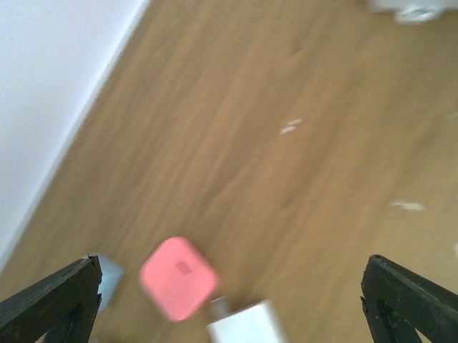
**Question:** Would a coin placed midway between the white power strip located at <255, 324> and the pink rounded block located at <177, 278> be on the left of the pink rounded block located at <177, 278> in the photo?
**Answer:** no

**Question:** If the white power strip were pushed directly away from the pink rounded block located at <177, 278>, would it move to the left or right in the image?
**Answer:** right

